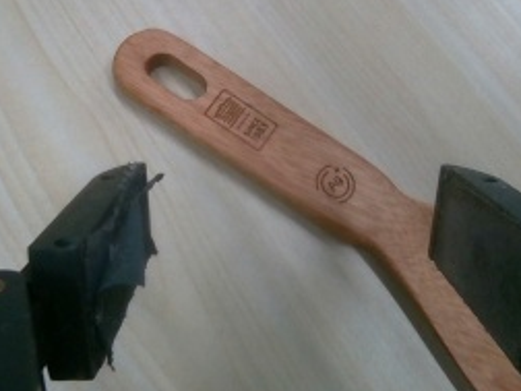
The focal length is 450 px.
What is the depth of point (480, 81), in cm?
16.4
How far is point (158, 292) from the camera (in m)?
0.128
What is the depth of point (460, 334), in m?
0.128
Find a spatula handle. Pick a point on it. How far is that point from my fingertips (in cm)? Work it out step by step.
Where the fingertips would meet: at (285, 187), depth ≈ 11.2 cm
Spatula handle: at (267, 135), depth ≈ 13.9 cm
Forward = object depth - fingertip depth = 13.9 - 11.2 = 2.7 cm
Right of the fingertips ≈ -0.3 cm
Down from the fingertips ≈ -1.4 cm
Straight-line distance = √(forward² + right² + down²) = √(2.7² + (-0.3)² + (-1.4)²) = 3.1 cm
